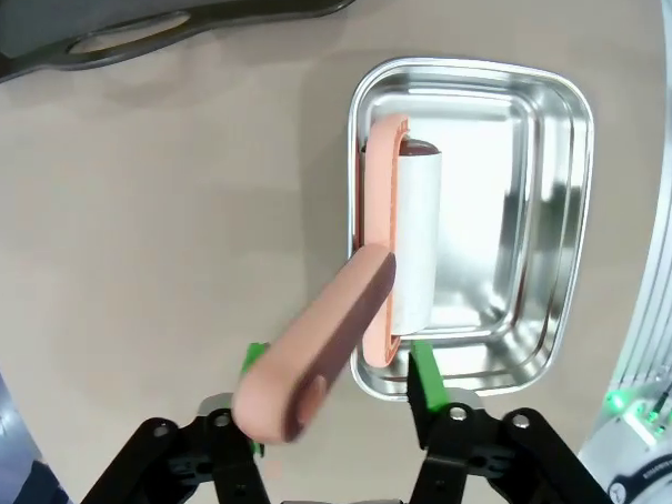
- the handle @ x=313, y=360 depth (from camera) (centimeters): 11.8
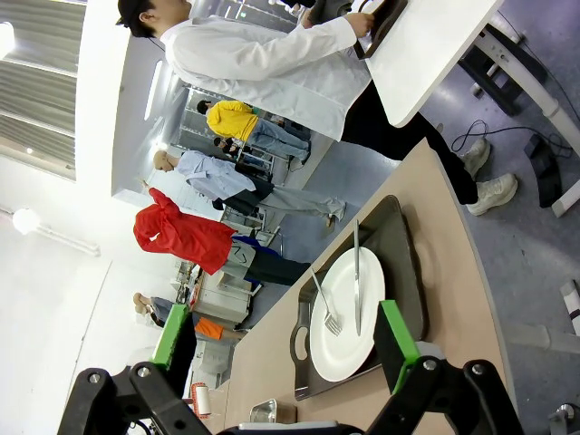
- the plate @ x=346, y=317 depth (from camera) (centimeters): 59.6
